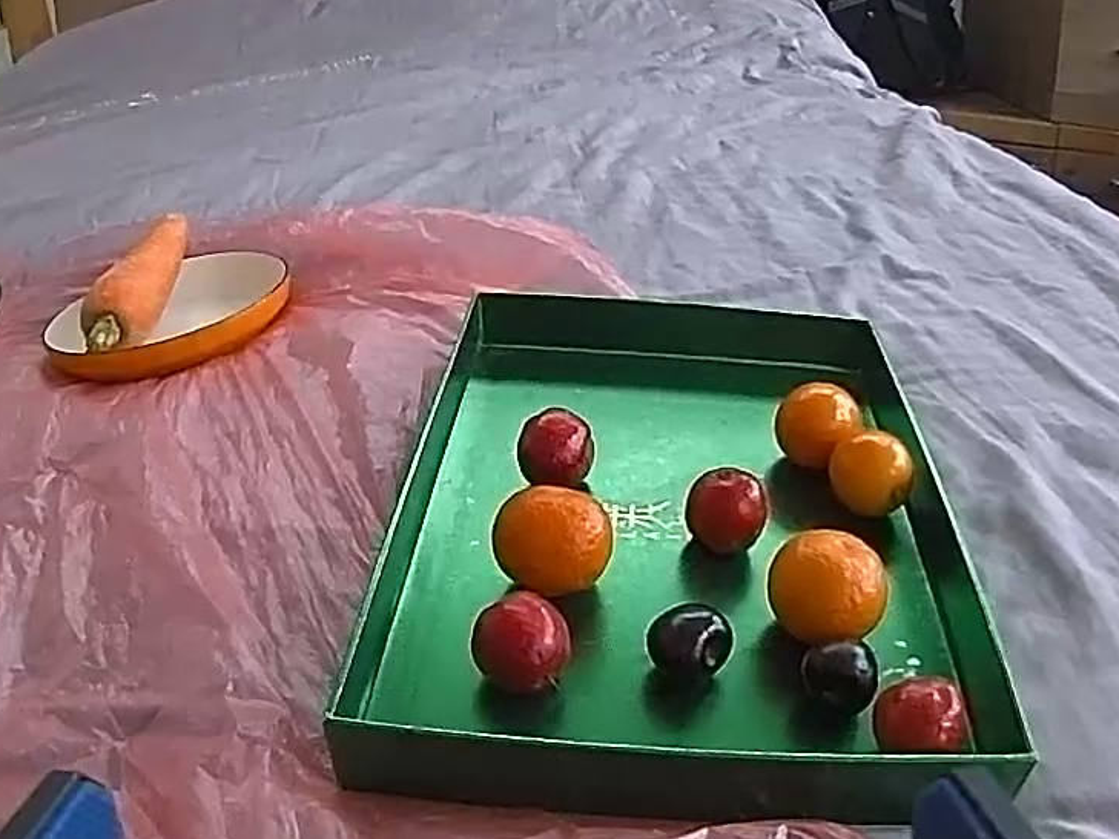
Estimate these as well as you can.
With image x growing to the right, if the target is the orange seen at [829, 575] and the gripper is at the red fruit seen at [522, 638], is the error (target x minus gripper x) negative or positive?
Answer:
Positive
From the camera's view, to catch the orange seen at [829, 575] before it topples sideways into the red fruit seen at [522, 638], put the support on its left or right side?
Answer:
Left
